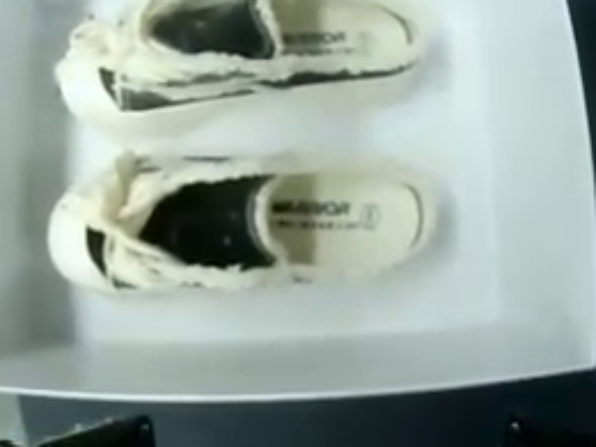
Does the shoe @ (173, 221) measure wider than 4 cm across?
yes

